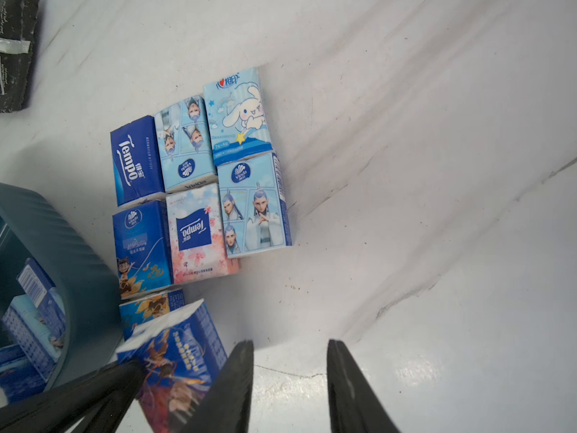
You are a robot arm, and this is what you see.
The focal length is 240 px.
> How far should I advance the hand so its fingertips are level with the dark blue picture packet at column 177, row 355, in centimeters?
~2.3 cm.
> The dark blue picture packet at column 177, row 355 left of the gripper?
Yes.
